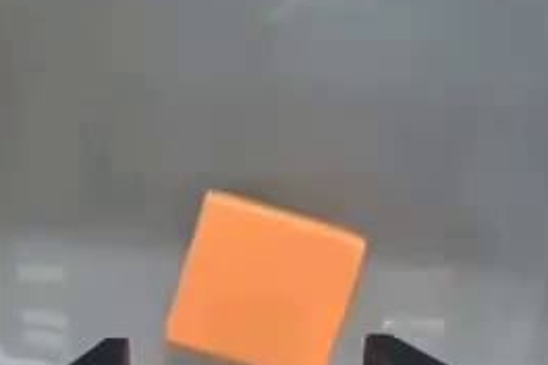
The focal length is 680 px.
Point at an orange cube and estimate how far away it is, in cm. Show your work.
Pixel: (264, 287)
Edges: (181, 272), (339, 323)
Size in pixels = √((339 - 181)² + (323 - 272)²) = 166 px
True size ≈ 3.2 cm
Depth = focal length × true size / size in pixels = 680 × 3.2 / 166 = 13.1 cm
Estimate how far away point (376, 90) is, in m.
0.152
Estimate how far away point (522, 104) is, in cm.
15.0
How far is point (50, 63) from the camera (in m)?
0.151
